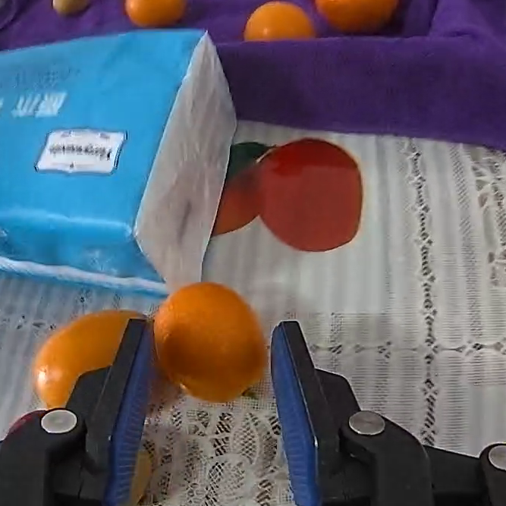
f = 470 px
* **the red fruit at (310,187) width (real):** 4 cm
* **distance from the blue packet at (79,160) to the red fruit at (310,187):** 9 cm
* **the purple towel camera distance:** 16 cm
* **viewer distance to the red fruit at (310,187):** 18 cm
